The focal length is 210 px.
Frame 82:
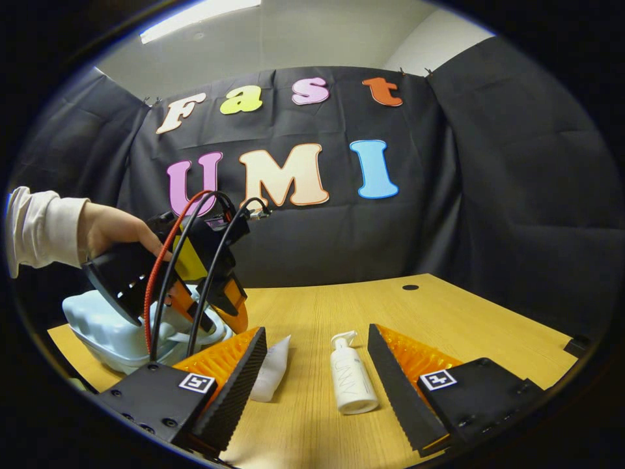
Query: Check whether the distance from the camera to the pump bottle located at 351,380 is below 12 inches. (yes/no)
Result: yes
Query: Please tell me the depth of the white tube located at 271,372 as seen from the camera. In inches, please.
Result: 8.7 inches.
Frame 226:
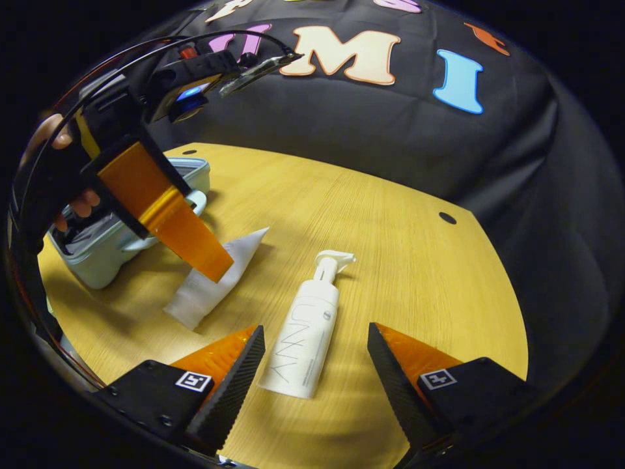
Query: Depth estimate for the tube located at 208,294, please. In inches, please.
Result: It's about 7.1 inches away.
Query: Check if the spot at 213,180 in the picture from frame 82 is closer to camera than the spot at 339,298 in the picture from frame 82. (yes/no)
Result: no
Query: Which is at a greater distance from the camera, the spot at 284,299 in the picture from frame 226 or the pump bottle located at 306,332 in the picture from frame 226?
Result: The spot at 284,299 in the picture from frame 226.
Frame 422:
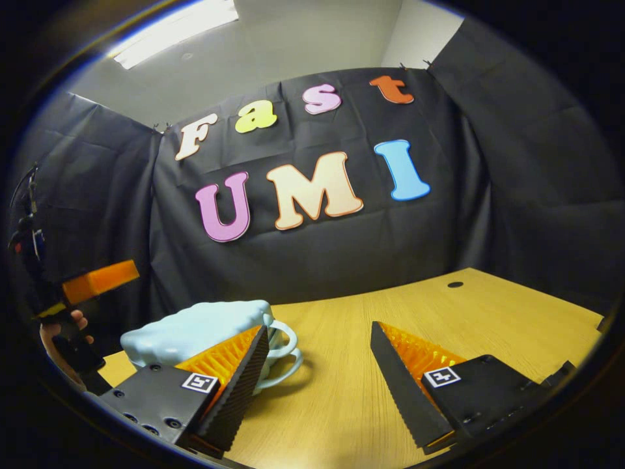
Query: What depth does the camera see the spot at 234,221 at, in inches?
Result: Somewhere near 35.9 inches.
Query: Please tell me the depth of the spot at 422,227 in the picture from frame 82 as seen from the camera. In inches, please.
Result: About 32.8 inches.
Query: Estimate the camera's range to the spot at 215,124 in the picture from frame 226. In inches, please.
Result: Looks like 26.7 inches.
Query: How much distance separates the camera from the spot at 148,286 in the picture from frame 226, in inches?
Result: Approximately 7.5 inches.
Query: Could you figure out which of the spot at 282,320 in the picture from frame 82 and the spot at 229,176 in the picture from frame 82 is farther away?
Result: The spot at 229,176 in the picture from frame 82 is deeper.
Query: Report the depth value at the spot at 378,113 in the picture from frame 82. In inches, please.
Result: Maybe 34.3 inches.
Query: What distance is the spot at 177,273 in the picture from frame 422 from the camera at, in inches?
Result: 36.0 inches from the camera.
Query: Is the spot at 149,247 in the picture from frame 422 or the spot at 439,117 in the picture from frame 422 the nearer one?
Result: The closer one is the spot at 439,117 in the picture from frame 422.
